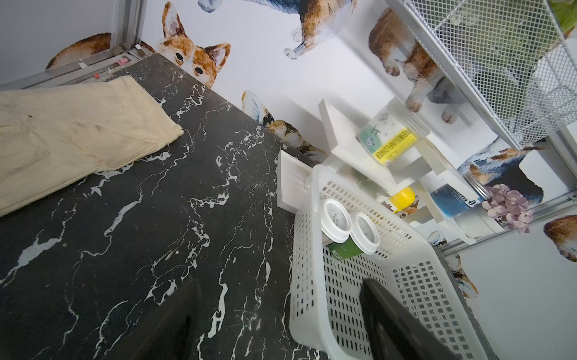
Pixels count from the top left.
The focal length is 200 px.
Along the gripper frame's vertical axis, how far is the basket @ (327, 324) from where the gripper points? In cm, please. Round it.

You'd move 12 cm down.

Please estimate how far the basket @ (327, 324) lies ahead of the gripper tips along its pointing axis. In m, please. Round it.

0.05 m more.

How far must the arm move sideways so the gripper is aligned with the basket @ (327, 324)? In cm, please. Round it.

4 cm right, more or less.

